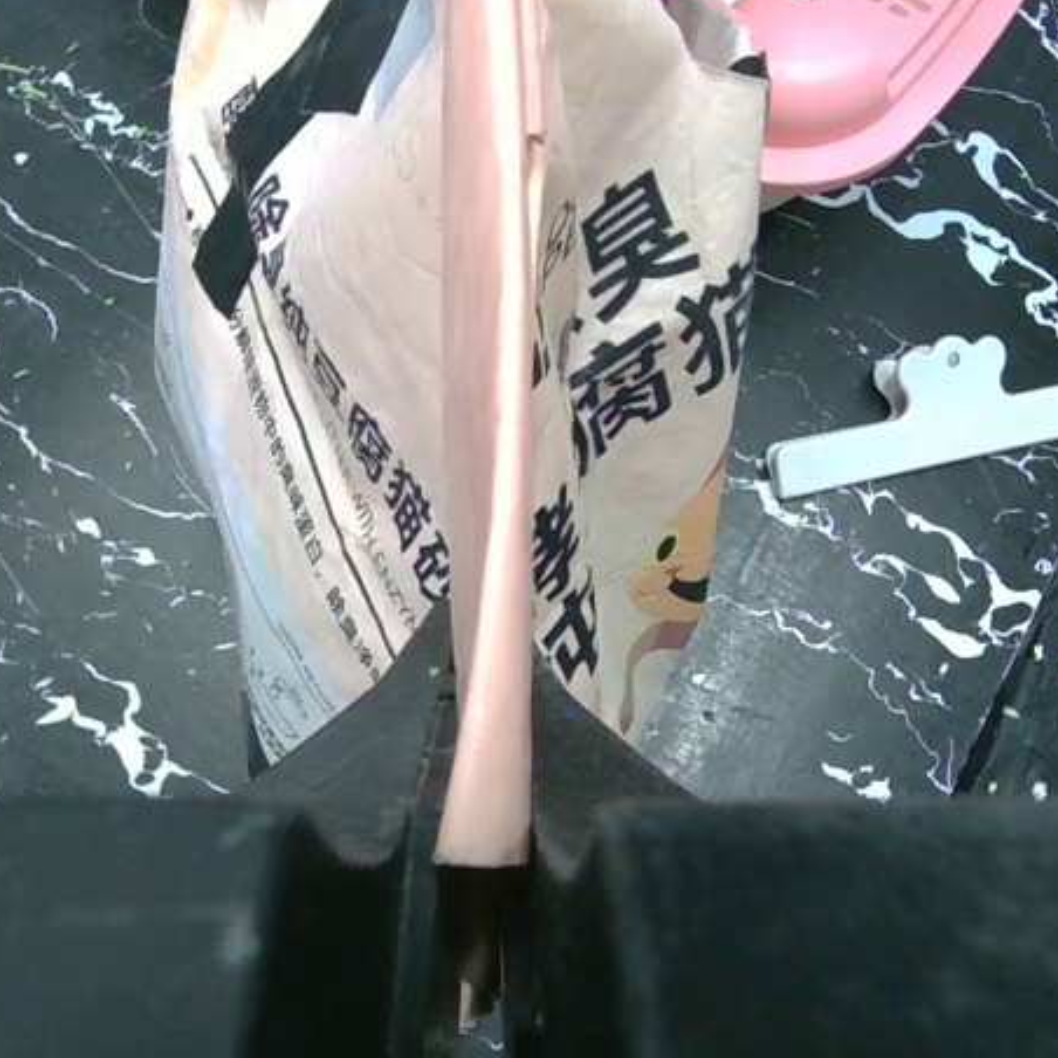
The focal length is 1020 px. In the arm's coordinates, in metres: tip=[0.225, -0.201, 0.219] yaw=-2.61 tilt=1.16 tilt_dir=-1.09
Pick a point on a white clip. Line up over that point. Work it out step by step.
White clip: pixel (960, 420)
Where the gripper would land: (475, 626)
Gap right in the picture ~ 0.201 m
Gap up in the picture ~ 0.111 m
Picture right, in the arm's axes = (cos(yaw), sin(yaw)) = (cos(-2.61), sin(-2.61)) = (-0.862, -0.507)
Picture up, in the arm's axes = (-sin(yaw), cos(yaw)) = (0.507, -0.862)
Move = gap right * picture right + gap up * picture up = 0.201 * (-0.862, -0.507) + 0.111 * (0.507, -0.862) = (-0.117, -0.198) m
Target = tip + move = (0.225, -0.201) + (-0.117, -0.198) = (0.108, -0.399) m
Distance to move = sqrt((-0.117)**2 + (-0.198)**2) = 0.230 m
Lined up to begin with (within 0.02 m)? 0.230 >= 0.02, so no
